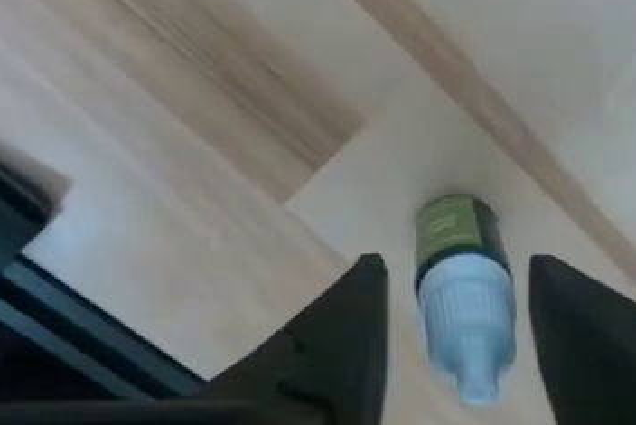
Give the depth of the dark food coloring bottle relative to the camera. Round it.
The depth is 10 centimetres.
